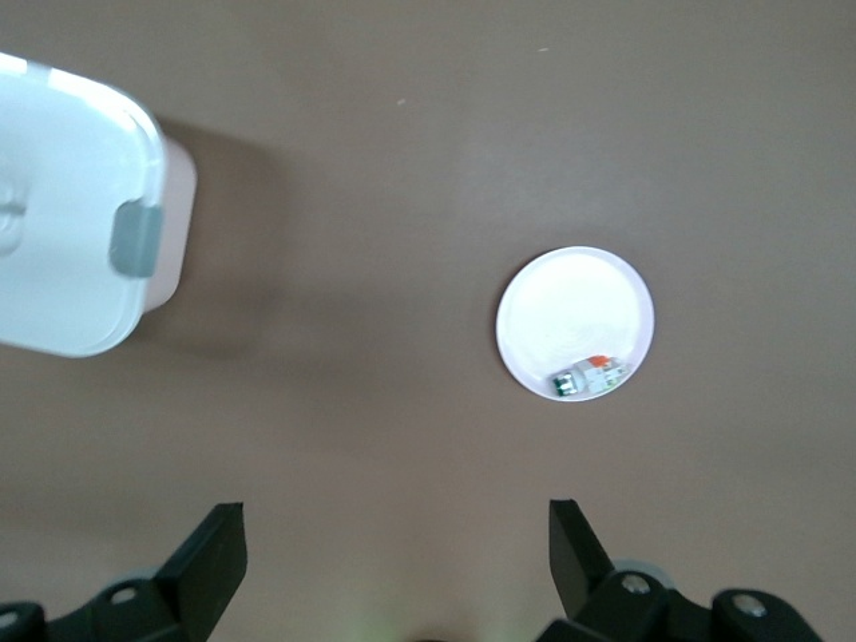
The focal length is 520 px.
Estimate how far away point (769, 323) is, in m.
0.63
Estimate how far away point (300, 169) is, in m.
0.59
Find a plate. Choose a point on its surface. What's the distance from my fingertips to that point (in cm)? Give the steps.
Where the fingertips would meet: at (396, 511), depth ≈ 16.4 cm
Plate: at (578, 304), depth ≈ 61.6 cm
Ahead = object depth − fingertip depth = 61.6 − 16.4 = 45.2 cm
Right of the fingertips ≈ 18.6 cm
Down from the fingertips ≈ -8.2 cm
Distance = √(ahead² + right² + down²) = √(45.2² + 18.6² + (-8.2)²) = 49.6 cm
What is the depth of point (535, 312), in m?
0.62
